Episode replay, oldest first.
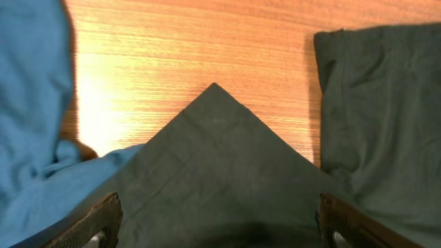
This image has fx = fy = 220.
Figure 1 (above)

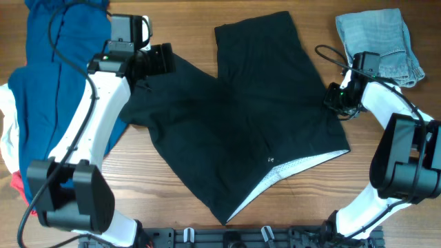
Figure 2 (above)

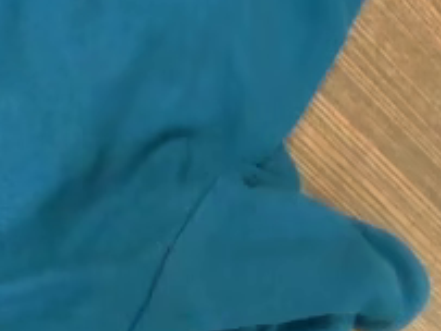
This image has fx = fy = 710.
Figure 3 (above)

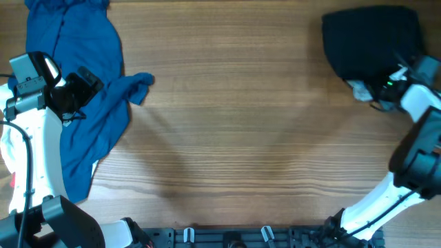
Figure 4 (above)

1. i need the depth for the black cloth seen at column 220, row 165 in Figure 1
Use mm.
259
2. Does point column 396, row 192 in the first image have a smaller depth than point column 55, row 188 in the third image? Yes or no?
No.
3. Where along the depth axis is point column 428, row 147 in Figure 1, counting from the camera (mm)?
315
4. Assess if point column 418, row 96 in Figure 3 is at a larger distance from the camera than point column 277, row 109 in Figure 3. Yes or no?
Yes.
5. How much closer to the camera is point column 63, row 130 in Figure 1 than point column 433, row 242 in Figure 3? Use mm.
79
